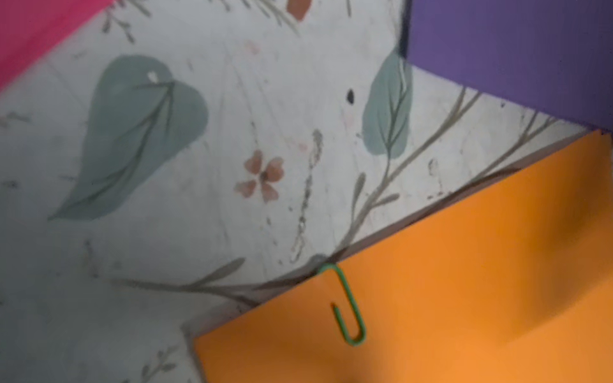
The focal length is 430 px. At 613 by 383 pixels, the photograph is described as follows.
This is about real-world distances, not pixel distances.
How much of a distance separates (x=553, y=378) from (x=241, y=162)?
128 mm

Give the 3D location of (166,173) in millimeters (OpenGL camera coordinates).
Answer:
(-28, 3, -89)

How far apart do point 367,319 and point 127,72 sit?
0.075 m

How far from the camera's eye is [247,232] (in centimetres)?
9.6

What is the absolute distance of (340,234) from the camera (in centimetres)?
10.5

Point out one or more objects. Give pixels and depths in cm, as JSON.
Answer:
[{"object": "green paperclip", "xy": [344, 307], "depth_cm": 10.5}]

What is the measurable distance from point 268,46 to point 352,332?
0.218 feet

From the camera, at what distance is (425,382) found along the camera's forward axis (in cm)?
11.6

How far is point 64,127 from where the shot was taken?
82 millimetres

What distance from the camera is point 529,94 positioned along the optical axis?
130 mm

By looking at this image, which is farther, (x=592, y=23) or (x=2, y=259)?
(x=592, y=23)

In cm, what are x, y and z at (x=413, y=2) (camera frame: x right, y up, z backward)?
(2.7, 4.4, -11.0)

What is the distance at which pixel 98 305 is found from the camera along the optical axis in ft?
0.275

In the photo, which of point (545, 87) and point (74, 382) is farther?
point (545, 87)

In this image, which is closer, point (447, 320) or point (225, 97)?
point (225, 97)

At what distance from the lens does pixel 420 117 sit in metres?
0.114

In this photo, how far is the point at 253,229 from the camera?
9.6 cm

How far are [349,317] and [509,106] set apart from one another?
0.251 feet
